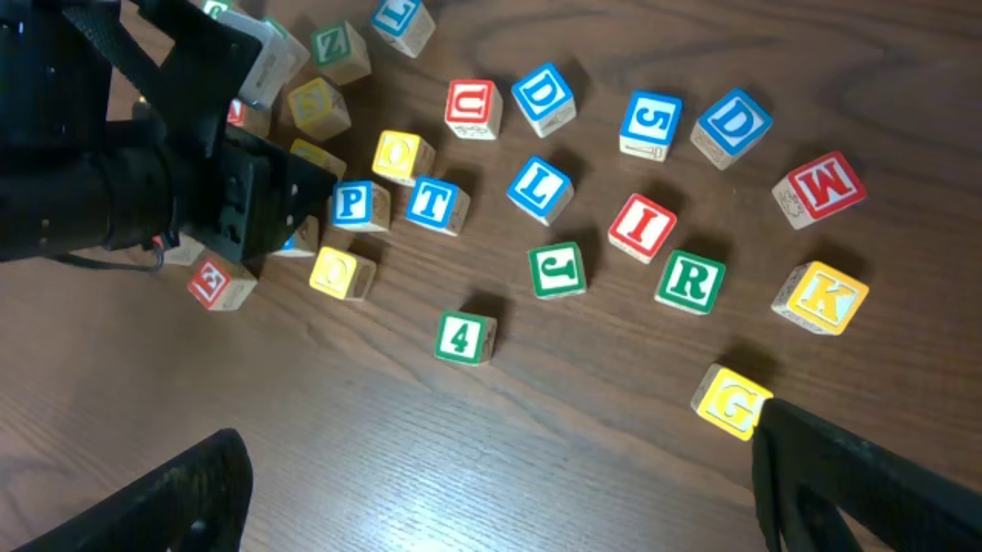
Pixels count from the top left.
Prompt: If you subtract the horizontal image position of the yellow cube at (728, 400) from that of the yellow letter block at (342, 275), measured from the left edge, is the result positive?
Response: no

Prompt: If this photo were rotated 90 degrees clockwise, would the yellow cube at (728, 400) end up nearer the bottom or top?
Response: bottom

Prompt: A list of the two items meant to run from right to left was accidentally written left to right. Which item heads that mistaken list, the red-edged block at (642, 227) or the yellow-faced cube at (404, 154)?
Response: the yellow-faced cube

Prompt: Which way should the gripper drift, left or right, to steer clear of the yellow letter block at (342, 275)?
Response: right

